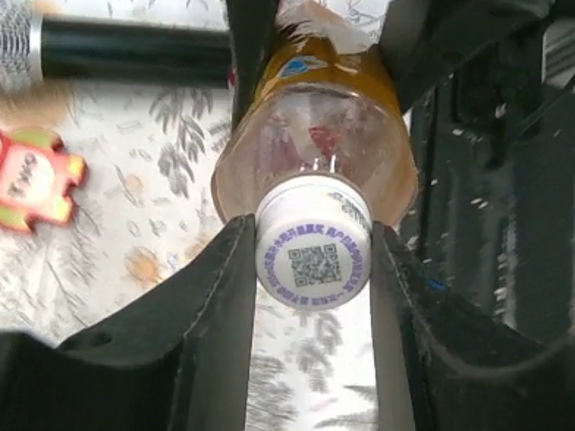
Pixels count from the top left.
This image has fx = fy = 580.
> Someone faces the lens and wants the microphone. Starting from the bottle located at x=317, y=160, which way should they reach, their left or right?
Right
> If you subtract the horizontal image position of the cap located at x=313, y=219 from that of the owl block located at x=13, y=175, measured from the left edge, is the result positive?
No
> If the image is covered over from the top downward, is the cap located at x=313, y=219 hidden before the microphone?
No
> Shifting my gaze from the cap located at x=313, y=219 to the microphone in this shot, do my eyes move left or right?
Left
> Setting something down next to the bottle located at x=317, y=160 but not between the owl block located at x=13, y=175 and the bottle located at x=317, y=160, which side of the bottle located at x=317, y=160 should it go, left or right?
Right
> If they were exactly equal in size, which would fill more of the frame: the microphone or the cap located at x=313, y=219?
The cap
